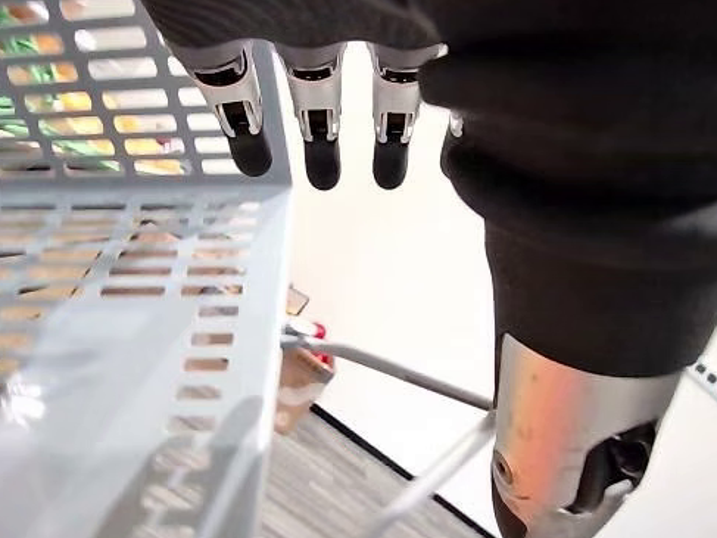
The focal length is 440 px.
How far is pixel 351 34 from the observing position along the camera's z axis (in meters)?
0.087

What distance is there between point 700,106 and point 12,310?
11.17 inches

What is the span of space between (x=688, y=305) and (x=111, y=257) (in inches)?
10.33

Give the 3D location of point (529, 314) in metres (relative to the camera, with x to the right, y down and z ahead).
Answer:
(0.032, 0.009, 0.082)

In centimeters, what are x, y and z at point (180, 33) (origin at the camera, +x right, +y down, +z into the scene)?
(-3.6, -4.7, 9.3)

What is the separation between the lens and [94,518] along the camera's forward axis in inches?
5.14

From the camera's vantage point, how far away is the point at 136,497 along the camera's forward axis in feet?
0.441

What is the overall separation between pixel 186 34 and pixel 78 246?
0.210 metres

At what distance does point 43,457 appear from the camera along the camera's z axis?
0.151 metres

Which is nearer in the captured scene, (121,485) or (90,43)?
(121,485)

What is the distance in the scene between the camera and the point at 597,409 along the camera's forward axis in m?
0.084

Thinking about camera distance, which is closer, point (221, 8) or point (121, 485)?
point (221, 8)

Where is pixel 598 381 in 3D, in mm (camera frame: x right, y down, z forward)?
(45, 21, 81)

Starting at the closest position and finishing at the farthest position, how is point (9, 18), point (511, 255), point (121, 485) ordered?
point (511, 255), point (121, 485), point (9, 18)

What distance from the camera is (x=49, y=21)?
0.222 metres

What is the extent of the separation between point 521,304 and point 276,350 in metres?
0.136

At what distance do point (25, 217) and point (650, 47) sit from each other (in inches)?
13.07

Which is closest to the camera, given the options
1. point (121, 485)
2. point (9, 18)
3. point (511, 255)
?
point (511, 255)

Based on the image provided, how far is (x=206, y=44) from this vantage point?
0.314 ft

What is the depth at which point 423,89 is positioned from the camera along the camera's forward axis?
0.224ft

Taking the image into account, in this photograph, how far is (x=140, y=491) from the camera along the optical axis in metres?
0.136

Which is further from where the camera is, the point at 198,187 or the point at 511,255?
the point at 198,187

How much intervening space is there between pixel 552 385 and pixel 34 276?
10.54 inches
